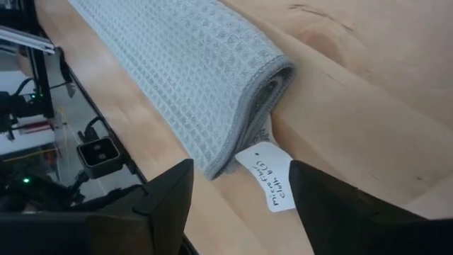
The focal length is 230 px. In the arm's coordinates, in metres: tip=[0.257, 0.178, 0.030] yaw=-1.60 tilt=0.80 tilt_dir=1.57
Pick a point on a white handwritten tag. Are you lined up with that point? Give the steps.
White handwritten tag: pixel (263, 159)
Going straight down, the gripper lands at: (294, 141)
Gap right in the picture ≈ -0.017 m
Gap up in the picture ≈ -0.016 m
Picture right, in the arm's axes = (cos(yaw), sin(yaw)) = (cos(-1.60), sin(-1.60)) = (-0.029, -1.000)
Picture up, in the arm's axes = (-sin(yaw), cos(yaw)) = (1.000, -0.029)
Move = gap right × picture right + gap up × picture up = -0.017 × (-0.029, -1.000) + (-0.016) × (1.000, -0.029) = (-0.016, 0.017) m
Goal = tip + move = (0.257, 0.178) + (-0.016, 0.017) = (0.241, 0.195) m
Length of the move = √((-0.016)² + 0.017²) = 0.023 m
Lined up (within 0.02 m)? 0.023 ≥ 0.02, so no
